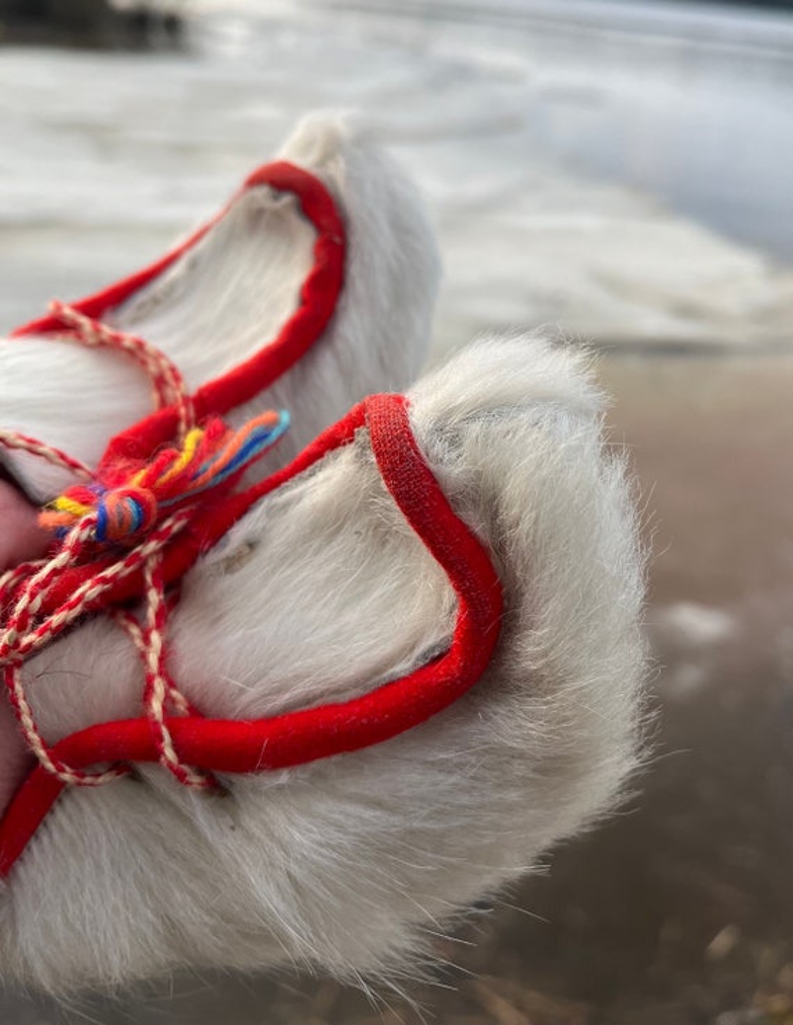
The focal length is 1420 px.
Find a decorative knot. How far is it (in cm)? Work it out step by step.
Location: (162, 480)
Endpoints: (53, 530), (287, 424)
Apparent size = sqrt((287 - 53)^2 + (530 - 424)^2) = 257 px
Real size: about 4.0 cm
Depth = focal length * real size / apparent size = 1420 * 4.0 / 257 = 22.1 cm
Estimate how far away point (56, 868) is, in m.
0.212
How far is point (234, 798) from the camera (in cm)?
20.4
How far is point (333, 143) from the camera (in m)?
0.288
